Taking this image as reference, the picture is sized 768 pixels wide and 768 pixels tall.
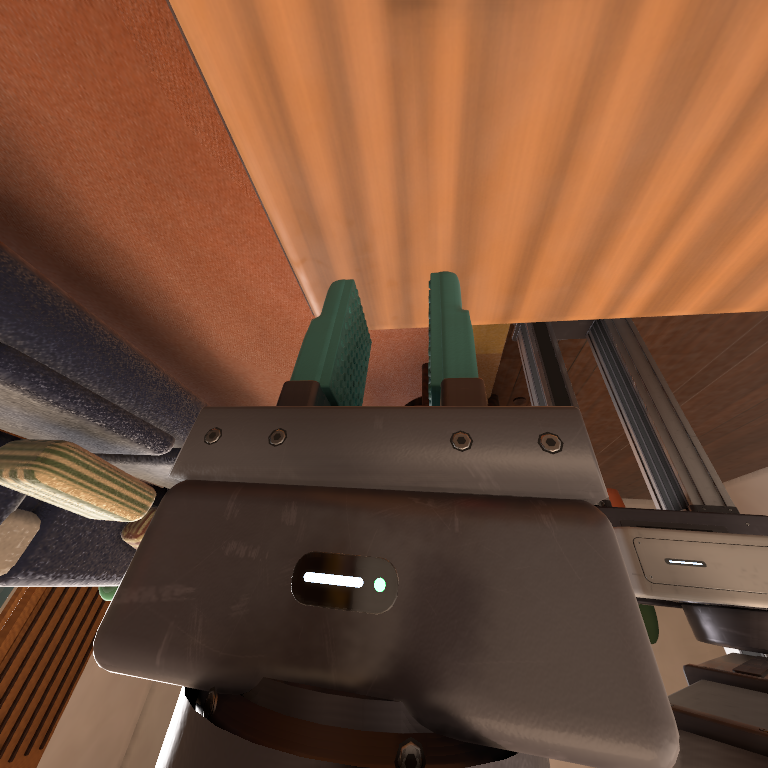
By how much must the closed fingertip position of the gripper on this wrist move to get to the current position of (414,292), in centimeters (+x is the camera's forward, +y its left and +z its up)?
(17.2, -2.6, 6.3)

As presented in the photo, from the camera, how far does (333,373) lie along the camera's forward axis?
0.295 feet

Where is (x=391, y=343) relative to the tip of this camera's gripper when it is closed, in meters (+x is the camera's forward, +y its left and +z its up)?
(1.414, -0.034, 0.185)

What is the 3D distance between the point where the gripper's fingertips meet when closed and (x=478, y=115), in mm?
159

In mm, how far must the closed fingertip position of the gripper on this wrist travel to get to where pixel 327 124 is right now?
163

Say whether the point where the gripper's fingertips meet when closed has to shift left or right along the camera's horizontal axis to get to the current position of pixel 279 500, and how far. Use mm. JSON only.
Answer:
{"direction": "left", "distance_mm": 28}

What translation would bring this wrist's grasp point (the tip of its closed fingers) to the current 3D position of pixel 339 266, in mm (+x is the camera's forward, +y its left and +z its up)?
(155, 49, 83)

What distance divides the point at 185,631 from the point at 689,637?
4840 mm

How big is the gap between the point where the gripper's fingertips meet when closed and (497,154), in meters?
0.16

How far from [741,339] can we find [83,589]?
4956mm

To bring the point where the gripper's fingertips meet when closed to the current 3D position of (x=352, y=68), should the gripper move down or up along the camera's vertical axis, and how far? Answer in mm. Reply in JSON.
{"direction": "up", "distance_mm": 155}

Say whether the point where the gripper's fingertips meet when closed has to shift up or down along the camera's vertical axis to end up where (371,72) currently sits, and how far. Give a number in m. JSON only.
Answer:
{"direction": "up", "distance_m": 0.154}

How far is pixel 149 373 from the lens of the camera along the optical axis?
48.93 inches

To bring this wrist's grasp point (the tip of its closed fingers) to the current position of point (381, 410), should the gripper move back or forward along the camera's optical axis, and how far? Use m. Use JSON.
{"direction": "back", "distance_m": 0.057}

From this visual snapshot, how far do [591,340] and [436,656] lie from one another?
4.124 feet

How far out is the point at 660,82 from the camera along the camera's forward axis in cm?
16.5

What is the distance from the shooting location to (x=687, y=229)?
22.7 centimetres

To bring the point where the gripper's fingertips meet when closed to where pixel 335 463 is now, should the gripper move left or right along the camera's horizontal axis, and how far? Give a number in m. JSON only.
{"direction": "left", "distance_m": 0.016}

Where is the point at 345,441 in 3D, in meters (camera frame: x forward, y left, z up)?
(0.067, 0.009, -0.013)

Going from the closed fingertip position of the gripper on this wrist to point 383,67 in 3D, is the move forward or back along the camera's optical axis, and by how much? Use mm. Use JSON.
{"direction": "forward", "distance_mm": 42}
